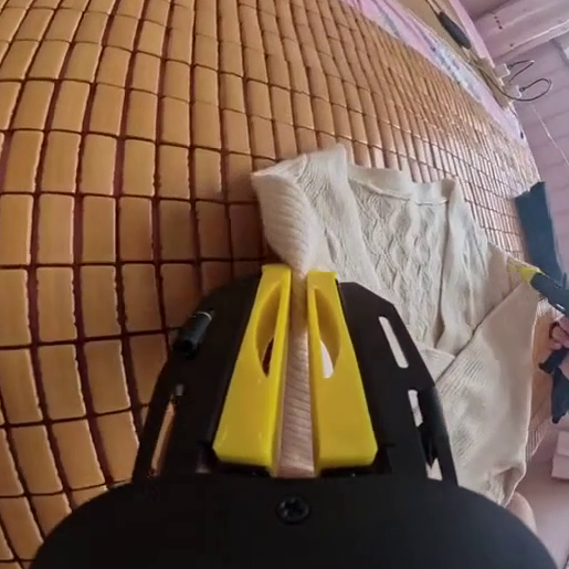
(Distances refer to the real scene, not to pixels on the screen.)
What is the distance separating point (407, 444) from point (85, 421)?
15.6 centimetres

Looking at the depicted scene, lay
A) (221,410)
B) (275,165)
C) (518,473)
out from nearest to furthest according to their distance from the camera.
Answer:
(221,410) < (275,165) < (518,473)

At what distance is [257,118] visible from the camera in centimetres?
22.9

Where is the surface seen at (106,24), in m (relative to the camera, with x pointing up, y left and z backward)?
(0.193, 0.141, -0.164)

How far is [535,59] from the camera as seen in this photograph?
3.535 ft

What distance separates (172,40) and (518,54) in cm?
196.1

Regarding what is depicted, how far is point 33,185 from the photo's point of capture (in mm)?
137

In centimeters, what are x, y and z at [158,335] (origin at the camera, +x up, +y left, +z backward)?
(-2.9, 7.1, -16.8)

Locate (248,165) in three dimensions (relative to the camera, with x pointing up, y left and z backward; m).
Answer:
(0.087, 0.028, -0.218)

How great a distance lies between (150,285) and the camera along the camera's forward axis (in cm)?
17.0

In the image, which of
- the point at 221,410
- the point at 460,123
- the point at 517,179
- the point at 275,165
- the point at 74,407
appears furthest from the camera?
the point at 517,179

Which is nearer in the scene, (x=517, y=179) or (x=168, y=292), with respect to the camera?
(x=168, y=292)

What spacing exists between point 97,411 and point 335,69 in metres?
0.38

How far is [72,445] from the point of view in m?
0.13

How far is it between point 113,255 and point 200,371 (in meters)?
0.12

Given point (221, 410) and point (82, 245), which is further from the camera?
point (82, 245)

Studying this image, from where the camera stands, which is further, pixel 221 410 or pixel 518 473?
pixel 518 473

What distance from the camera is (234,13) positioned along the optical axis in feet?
0.77

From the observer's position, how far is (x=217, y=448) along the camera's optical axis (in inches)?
2.51

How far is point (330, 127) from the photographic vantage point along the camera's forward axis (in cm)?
27.5

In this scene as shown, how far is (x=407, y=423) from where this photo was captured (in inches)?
2.61

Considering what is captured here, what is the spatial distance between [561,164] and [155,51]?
6.081ft

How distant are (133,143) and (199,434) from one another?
0.18 metres
